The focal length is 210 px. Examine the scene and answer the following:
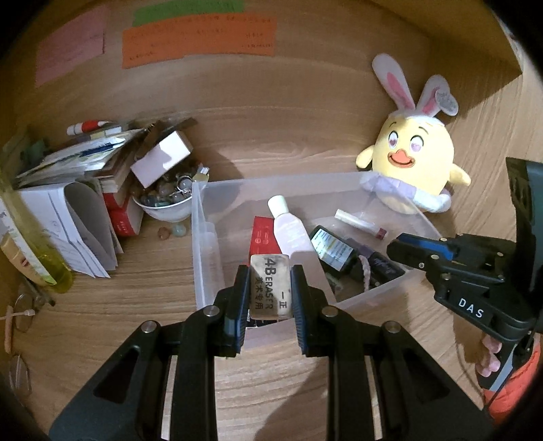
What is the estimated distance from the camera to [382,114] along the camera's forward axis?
32.2cm

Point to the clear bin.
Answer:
(203, 237)

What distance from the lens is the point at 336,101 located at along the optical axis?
11.45 inches

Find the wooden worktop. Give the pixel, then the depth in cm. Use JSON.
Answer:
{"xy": [135, 288], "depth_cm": 19.2}

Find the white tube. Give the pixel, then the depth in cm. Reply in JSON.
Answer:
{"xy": [288, 231], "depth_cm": 21.8}

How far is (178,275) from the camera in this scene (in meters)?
0.215

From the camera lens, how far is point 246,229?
271 mm

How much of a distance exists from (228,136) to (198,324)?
27.8 centimetres

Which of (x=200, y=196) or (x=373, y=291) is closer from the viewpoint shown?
(x=373, y=291)

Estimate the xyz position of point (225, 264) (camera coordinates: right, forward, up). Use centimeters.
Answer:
(-5.2, 23.1, -5.0)

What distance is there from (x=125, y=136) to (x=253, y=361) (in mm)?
249

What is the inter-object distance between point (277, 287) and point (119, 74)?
0.317m

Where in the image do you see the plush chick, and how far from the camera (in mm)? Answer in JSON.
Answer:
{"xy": [417, 170], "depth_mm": 249}

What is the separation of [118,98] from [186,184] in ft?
0.561

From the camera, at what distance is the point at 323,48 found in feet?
0.733

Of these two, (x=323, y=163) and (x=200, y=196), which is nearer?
(x=200, y=196)

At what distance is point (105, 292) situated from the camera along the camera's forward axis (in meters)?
0.179

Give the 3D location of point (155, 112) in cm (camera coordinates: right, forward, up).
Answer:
(-16.0, 23.0, 15.0)

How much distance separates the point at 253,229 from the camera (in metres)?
0.233

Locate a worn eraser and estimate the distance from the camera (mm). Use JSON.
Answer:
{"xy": [270, 292], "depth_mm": 115}

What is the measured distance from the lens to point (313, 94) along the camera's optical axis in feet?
0.906

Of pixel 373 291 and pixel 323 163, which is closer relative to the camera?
pixel 373 291
